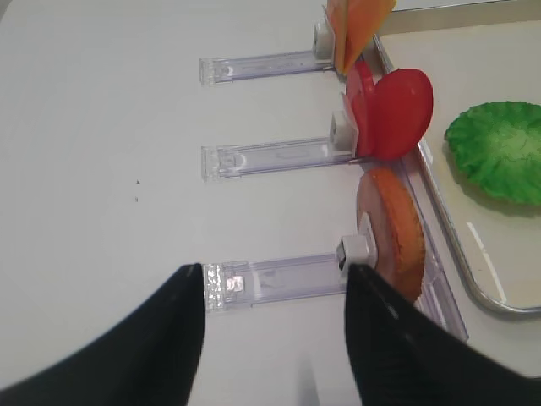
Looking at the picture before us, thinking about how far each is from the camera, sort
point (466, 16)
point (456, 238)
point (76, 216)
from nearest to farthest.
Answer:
point (456, 238) → point (76, 216) → point (466, 16)

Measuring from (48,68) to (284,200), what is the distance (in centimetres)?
34.8

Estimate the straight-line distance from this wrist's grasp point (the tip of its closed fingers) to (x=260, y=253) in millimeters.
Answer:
227

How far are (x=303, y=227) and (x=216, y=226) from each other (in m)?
0.076

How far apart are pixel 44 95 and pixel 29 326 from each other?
276mm

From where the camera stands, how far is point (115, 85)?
19.03 inches

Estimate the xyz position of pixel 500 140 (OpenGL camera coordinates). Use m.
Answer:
(0.207, 0.039, -0.377)

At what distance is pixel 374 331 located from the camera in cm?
9.1

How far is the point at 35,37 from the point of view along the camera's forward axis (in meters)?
0.551

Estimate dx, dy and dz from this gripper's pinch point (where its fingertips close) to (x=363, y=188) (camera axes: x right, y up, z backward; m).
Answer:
(0.064, 0.025, -0.175)

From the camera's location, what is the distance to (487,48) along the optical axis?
0.476m

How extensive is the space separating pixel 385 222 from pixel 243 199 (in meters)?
0.158

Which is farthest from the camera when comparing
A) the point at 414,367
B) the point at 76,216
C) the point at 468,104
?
the point at 468,104

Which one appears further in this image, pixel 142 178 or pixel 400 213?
pixel 142 178

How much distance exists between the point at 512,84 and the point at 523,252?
0.201m

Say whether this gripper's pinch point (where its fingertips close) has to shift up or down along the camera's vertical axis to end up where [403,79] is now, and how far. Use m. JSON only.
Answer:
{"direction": "up", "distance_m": 0.116}

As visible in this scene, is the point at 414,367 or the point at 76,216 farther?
the point at 76,216

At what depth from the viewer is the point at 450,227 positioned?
34.3 cm

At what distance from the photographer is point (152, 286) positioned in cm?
33.3

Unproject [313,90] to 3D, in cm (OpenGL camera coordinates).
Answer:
(4.6, 10.4, -45.8)

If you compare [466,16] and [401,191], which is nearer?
[401,191]

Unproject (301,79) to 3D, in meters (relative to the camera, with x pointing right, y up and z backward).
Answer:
(0.034, 0.119, -0.470)

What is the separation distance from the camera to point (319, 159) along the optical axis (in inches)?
15.73

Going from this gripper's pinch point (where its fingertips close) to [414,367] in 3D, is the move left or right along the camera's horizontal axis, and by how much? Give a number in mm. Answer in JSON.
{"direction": "right", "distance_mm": 23}

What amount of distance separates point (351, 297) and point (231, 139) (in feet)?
1.073

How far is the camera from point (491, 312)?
307mm

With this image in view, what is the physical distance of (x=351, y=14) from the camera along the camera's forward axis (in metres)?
0.430
